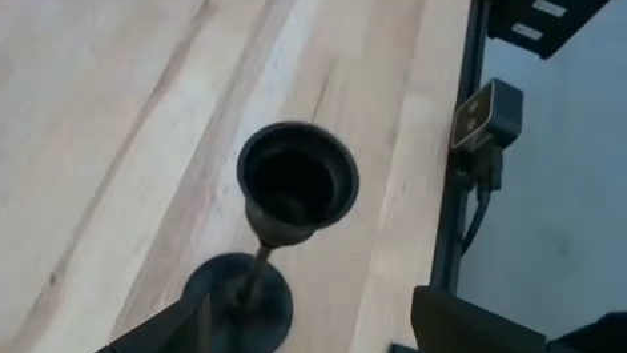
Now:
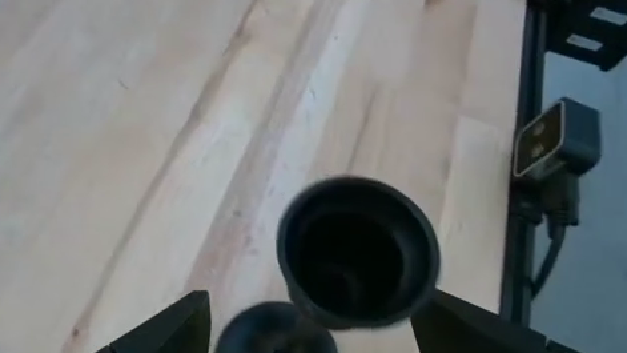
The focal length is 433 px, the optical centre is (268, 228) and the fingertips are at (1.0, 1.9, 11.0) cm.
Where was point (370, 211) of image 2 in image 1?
[312, 150]
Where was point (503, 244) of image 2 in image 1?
[440, 207]
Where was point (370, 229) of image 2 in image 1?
[311, 165]
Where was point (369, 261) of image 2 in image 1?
[310, 192]
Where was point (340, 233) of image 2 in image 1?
[288, 168]
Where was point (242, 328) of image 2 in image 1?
[209, 273]
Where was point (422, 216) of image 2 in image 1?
[350, 157]
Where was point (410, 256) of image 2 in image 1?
[338, 184]
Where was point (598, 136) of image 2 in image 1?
[520, 113]
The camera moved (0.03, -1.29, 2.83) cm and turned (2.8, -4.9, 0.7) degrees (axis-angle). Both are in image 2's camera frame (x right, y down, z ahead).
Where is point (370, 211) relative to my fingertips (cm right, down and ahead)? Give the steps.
In image 1: (312, 150)
Lens distortion: small
Corrected for the turn = (312, 150) rotated by (-2.8, 4.9, -0.7) degrees = (349, 170)
Disparity in y = 170 - 211 = -41 px
Pixels from centre = 170 - 228 = -58 px
Depth = (focal length * move down - pixels from centre * move ahead) / disparity = (433 * (-1.29) - (-58) * 2.83) / (-41) = (-558.57 - (-164.14)) / (-41) = -394.43 / (-41) = 9.6 cm
Right of the camera = (x - centre x) * depth / focal length = (370 - 268) * 9.6 / 433 = 2.3 cm
Down from the camera = (y - centre y) * depth / focal length = (211 - 228) * 9.6 / 433 = -0.4 cm
From the fingertips = (right, down, depth) - fingertips = (2.3, -0.4, 9.6) - (1.0, 1.9, 11.0) = (1.3, -2.3, -1.4) cm
Is that point where the fingertips would close? no
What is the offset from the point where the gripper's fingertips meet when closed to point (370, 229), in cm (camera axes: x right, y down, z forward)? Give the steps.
In image 1: (311, 165)
Lens distortion: small
Corrected for the turn = (311, 165) rotated by (-2.8, 4.9, -0.7) degrees = (348, 185)
Disparity in y = 185 - 229 = -44 px
Pixels from centre = 185 - 228 = -43 px
Depth = (focal length * move down - pixels from centre * move ahead) / disparity = (433 * (-1.29) - (-43) * 2.83) / (-44) = (-558.57 - (-121.69)) / (-44) = -436.88 / (-44) = 9.9 cm
Right of the camera = (x - centre x) * depth / focal length = (370 - 268) * 9.9 / 433 = 2.3 cm
Down from the camera = (y - centre y) * depth / focal length = (229 - 228) * 9.9 / 433 = 0.0 cm
From the fingertips = (right, down, depth) - fingertips = (2.3, 0.0, 9.9) - (1.0, 1.9, 11.0) = (1.3, -1.9, -1.1) cm
Is that point where the fingertips would close? no
